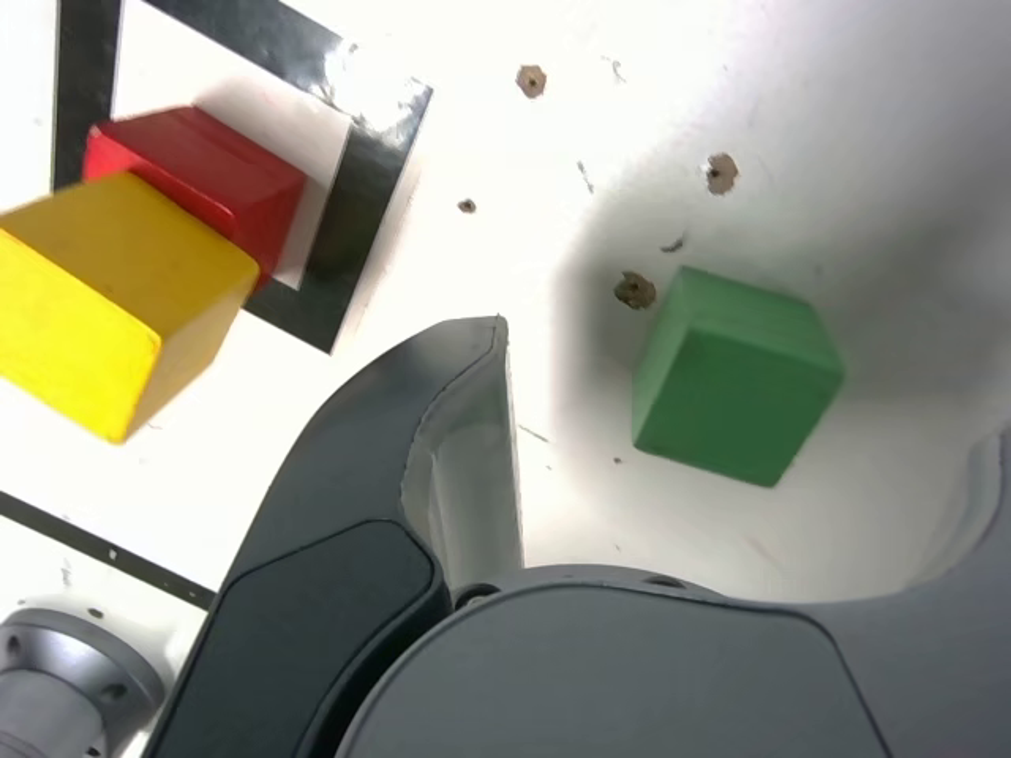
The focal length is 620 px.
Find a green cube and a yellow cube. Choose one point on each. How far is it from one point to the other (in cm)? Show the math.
Green cube: at (729, 373), depth ≈ 14.9 cm
Yellow cube: at (112, 302), depth ≈ 12.4 cm
Difference across the image ≈ 13.5 cm
Depth difference = 14.9 - 12.4 = 2.5 cm
Total distance = sqrt(difference across the image^2 + depth difference^2) = sqrt(13.5^2 + 2.5^2) = 13.7 cm
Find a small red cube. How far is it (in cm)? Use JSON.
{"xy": [202, 172], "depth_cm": 15.8}
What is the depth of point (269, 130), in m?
0.18
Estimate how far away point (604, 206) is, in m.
0.17
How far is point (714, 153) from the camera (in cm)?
16.1
